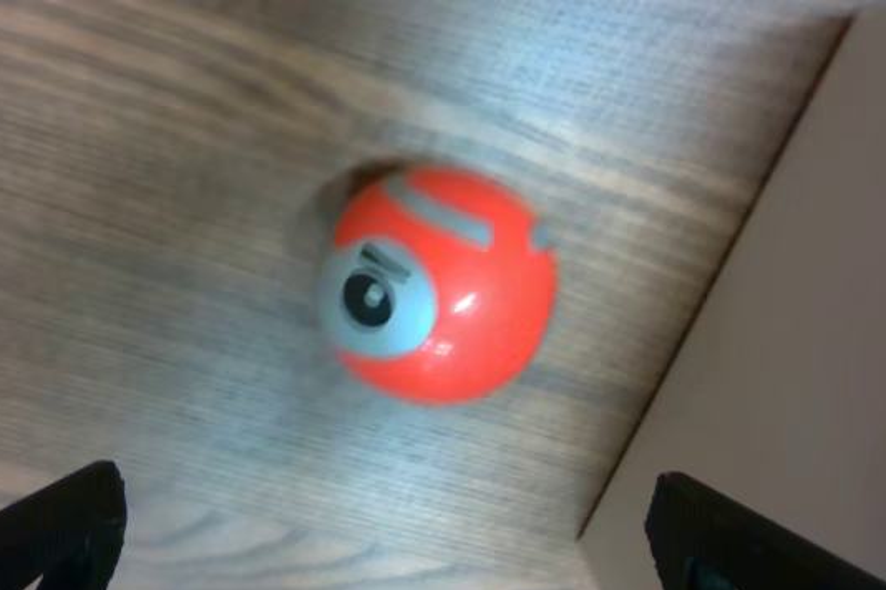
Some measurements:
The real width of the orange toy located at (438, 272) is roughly 5.0 cm.
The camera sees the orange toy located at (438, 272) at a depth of 10.9 cm.
